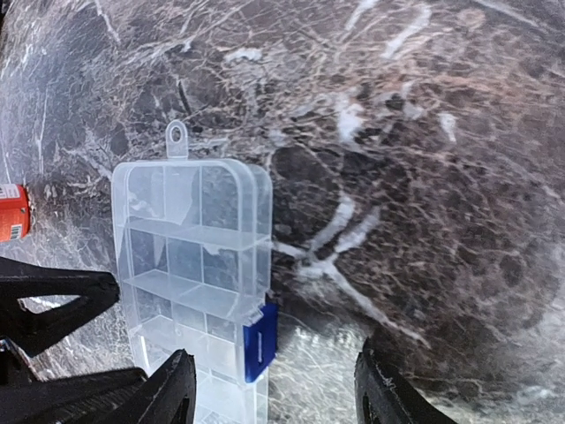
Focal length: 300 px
Q1. From the wrist camera view, how far is the orange bottle located at (14, 202) from the fingertips? Report lengths in centimetres.
A1. 26.5

Q2. Work out how much the end effector should move sideways and vertically to point at the blue latch located at (259, 336). Report lengths in centimetres. Positive means right and down.
A2. (-0.5, -0.6)

Q3. What's the approach distance from the fingertips to the blue latch located at (259, 336)? Report lengths in centimetres.
A3. 0.8

